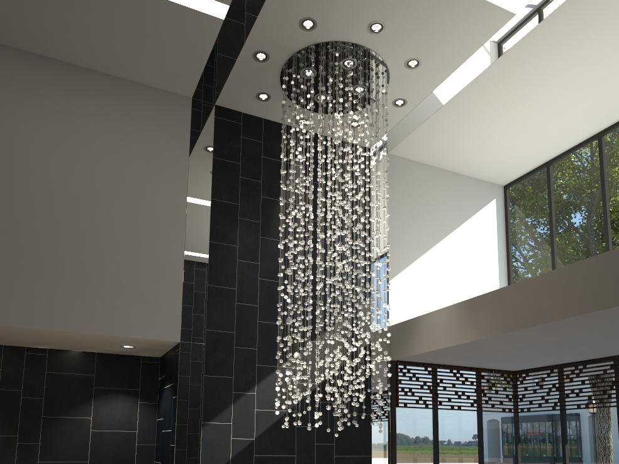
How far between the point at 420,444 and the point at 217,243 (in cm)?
390

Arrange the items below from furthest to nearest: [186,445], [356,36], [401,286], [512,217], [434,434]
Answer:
1. [512,217]
2. [401,286]
3. [434,434]
4. [356,36]
5. [186,445]

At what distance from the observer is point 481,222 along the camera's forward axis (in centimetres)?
903

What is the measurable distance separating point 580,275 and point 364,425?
11.1 feet

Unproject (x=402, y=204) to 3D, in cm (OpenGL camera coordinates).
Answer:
(138, 38, -842)

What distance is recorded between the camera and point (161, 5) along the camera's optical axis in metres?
6.12

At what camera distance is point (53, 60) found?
6839 millimetres

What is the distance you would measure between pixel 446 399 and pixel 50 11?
6.66 metres

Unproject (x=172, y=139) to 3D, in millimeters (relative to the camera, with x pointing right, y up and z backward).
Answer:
(-1682, 1088, -7142)

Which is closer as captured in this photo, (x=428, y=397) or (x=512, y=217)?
(x=428, y=397)

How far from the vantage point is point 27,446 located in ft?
20.6

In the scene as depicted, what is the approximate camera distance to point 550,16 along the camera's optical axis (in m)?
6.17

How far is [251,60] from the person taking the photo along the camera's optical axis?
6.82 m

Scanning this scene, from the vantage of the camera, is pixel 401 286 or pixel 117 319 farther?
pixel 401 286

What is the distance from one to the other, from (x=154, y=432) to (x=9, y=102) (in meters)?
4.23

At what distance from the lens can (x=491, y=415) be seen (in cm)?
787

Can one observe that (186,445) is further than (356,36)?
No

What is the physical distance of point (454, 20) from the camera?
6.23 metres

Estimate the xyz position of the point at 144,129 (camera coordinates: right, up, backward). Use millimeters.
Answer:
(-1981, 1184, -7029)

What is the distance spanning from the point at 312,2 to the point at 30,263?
12.9 ft

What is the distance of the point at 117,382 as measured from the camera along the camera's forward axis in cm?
700

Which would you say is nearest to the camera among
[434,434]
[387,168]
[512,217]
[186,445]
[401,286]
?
[186,445]

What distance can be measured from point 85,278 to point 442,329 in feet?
13.8
